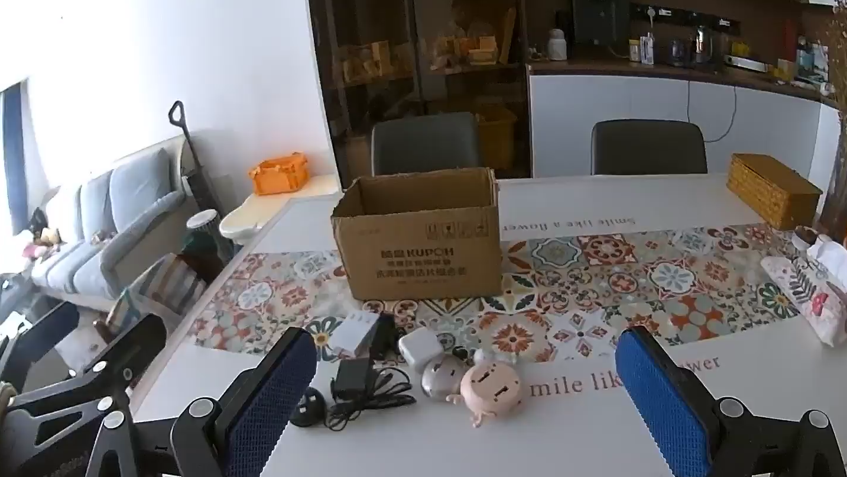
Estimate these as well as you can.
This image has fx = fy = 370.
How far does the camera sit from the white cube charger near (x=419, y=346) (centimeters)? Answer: 42.3
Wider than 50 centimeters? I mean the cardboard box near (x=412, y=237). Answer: No
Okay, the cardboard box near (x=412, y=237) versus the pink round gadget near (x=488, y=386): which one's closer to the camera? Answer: pink round gadget
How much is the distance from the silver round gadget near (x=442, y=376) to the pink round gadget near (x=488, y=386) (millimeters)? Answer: 57
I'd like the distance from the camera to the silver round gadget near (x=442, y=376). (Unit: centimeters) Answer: 38.5
